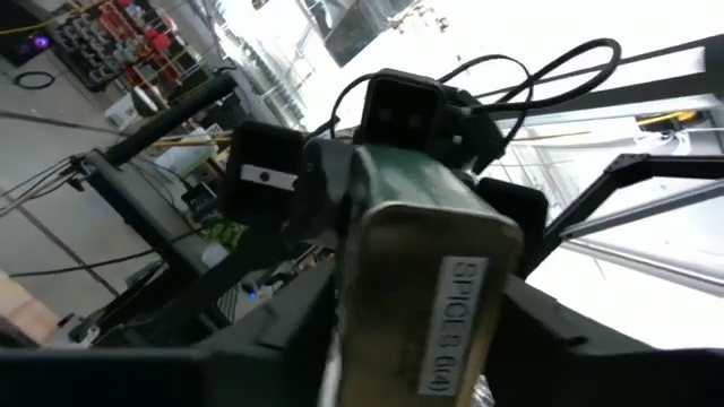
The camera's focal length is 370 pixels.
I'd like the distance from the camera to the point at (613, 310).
2.91 metres
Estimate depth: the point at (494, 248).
0.07 metres
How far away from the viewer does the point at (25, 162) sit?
2.70 metres
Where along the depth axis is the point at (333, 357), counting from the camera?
0.08 metres
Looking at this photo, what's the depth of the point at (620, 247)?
2.82 metres
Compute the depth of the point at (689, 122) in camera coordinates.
1.86 metres
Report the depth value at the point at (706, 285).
2.27 metres
